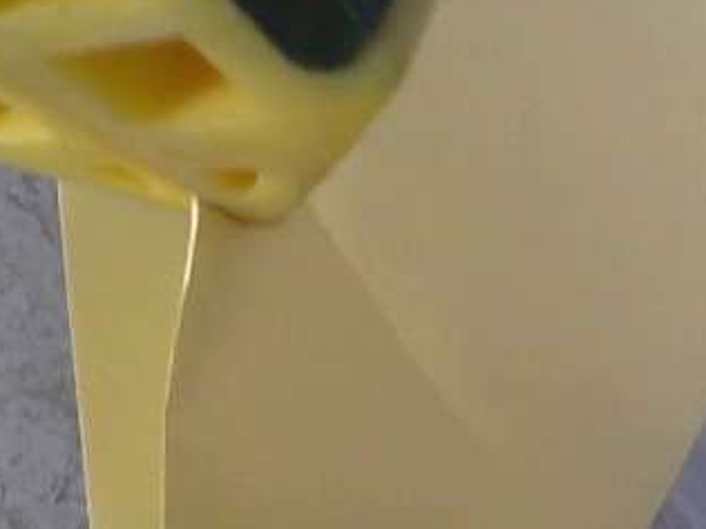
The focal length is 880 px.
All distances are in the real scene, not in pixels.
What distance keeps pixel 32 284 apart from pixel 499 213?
0.07 metres

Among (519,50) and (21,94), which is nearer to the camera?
(21,94)

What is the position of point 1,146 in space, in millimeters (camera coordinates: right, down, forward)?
(-27, -9, 66)

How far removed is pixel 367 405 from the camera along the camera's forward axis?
0.384ft

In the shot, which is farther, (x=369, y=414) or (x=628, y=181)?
(x=628, y=181)

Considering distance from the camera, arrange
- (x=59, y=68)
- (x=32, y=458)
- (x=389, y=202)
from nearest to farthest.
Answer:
(x=59, y=68)
(x=32, y=458)
(x=389, y=202)

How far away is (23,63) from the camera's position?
0.162ft

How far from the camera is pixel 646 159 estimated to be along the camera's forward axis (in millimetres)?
143

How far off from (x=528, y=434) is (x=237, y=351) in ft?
0.15

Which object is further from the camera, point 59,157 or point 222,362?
point 222,362

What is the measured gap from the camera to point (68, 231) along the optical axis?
0.11m

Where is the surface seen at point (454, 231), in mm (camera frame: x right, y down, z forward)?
(14, -5, 129)

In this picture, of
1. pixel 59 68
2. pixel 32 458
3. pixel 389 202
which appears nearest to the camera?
pixel 59 68

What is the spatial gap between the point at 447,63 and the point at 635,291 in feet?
0.14

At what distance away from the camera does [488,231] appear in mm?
131

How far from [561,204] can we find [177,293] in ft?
0.19

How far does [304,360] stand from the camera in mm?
114

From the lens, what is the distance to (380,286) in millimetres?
123

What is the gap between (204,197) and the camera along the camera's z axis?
0.230 feet

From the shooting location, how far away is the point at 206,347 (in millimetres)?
109

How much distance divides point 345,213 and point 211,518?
46 mm

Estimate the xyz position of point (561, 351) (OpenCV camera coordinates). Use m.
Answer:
(0.030, 0.013, 0.131)

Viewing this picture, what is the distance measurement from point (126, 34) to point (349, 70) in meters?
0.01
